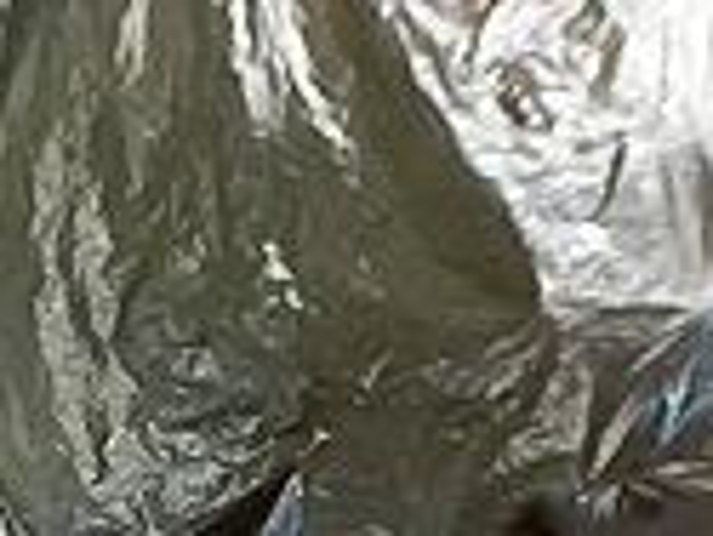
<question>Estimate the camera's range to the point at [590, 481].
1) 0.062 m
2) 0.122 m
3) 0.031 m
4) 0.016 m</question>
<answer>2</answer>
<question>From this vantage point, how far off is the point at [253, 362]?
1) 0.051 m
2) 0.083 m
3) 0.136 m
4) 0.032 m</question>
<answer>3</answer>
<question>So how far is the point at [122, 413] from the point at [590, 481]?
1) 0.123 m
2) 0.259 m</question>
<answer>1</answer>
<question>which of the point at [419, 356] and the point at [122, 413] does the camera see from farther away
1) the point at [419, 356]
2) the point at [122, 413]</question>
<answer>2</answer>
